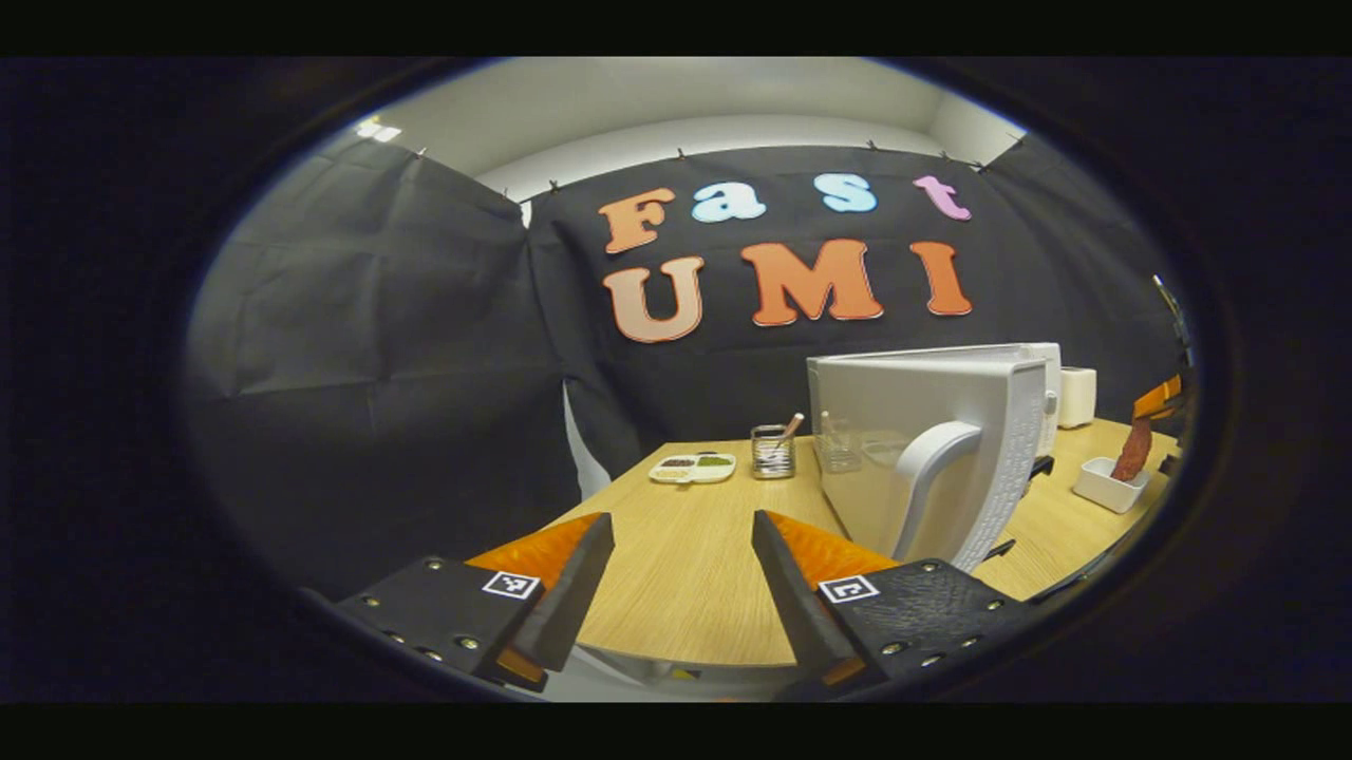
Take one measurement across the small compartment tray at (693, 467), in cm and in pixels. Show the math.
Real size ~ 17.8 cm
Opposite edges: (652, 468), (735, 468)
Size in pixels = 735 - 652 = 83 px
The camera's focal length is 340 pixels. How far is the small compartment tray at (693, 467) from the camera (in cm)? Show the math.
Depth = focal length * real size / size in pixels = 340 * 17.8 / 83 = 72.9 cm
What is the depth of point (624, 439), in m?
1.208
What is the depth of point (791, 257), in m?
0.923
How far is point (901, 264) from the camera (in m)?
0.817
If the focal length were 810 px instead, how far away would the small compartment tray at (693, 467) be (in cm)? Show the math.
Depth = focal length * real size / size in pixels = 810 * 17.8 / 83 = 173.7 cm
